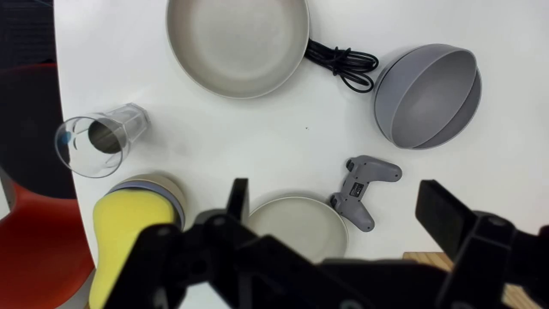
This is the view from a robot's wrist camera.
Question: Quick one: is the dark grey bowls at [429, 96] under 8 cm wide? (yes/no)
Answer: No.

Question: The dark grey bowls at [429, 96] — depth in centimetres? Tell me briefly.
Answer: Looks like 55.4 cm.

